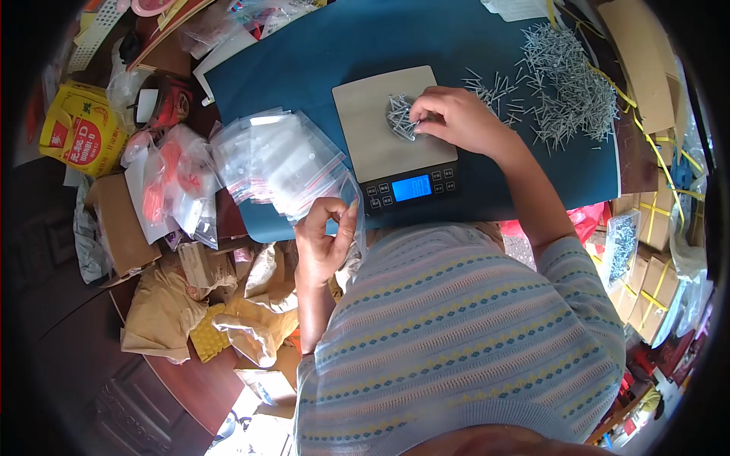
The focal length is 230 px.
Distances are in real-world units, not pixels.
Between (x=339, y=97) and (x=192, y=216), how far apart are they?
357 millimetres

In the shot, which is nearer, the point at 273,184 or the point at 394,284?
the point at 394,284

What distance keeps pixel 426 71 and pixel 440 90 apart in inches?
3.64

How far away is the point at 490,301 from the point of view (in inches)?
7.15

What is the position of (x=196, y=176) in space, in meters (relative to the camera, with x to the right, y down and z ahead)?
(-0.335, -0.099, 0.368)

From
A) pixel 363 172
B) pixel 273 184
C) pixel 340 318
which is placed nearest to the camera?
pixel 340 318

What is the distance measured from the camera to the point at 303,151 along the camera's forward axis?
374 millimetres

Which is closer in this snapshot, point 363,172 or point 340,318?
point 340,318

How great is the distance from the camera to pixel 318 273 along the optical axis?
27.5 cm

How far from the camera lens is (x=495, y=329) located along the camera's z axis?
164 mm

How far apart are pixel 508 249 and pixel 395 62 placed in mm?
886

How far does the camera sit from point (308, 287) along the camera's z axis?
293mm

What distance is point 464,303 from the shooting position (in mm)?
191

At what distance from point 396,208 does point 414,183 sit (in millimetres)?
53

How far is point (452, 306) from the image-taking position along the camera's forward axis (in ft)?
0.636

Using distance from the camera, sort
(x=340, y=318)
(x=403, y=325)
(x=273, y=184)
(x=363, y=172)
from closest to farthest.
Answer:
(x=403, y=325), (x=340, y=318), (x=363, y=172), (x=273, y=184)

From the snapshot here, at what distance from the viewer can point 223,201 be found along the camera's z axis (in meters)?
0.431

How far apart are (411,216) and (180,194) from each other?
1.485ft

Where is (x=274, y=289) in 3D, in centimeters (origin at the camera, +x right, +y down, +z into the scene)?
(-27.5, 19.1, 65.6)

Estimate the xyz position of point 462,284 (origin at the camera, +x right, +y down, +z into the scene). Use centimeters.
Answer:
(9.2, 5.4, 20.3)

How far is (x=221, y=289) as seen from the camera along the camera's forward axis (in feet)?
3.484

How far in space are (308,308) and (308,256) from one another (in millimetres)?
102

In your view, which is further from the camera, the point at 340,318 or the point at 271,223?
the point at 271,223
